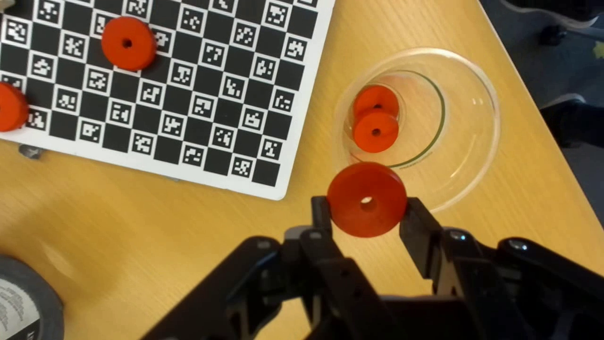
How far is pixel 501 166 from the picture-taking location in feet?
1.038

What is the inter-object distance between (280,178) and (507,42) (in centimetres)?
131.1

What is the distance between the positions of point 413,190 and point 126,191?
255 millimetres

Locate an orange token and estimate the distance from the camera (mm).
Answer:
(367, 176), 154 mm

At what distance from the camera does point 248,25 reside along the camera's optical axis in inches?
10.27

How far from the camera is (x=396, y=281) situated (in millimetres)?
344

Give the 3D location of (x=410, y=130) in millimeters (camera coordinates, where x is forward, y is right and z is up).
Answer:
(302, 93, 37)

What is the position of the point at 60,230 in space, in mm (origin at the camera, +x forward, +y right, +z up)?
(312, -218, -53)

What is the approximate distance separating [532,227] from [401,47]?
0.713ft

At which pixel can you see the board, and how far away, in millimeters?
[269, 188], 288 millimeters

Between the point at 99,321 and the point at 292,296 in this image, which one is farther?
the point at 99,321

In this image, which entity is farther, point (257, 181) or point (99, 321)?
point (99, 321)

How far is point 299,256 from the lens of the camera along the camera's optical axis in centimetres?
12.1

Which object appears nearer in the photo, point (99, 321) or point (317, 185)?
point (317, 185)

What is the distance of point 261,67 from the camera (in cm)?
26.8

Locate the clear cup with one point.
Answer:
(465,146)

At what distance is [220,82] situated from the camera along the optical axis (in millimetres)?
268

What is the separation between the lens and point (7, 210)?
0.304 m

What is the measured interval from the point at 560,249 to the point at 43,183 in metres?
0.485

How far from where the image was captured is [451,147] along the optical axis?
308 millimetres
